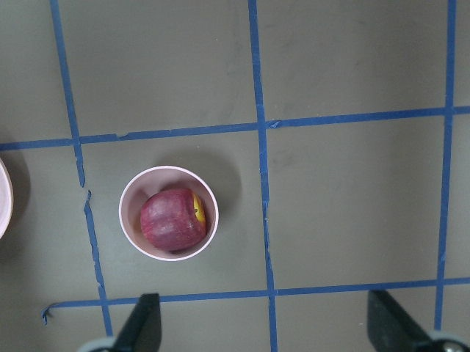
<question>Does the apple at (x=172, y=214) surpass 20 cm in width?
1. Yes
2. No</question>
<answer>2. No</answer>
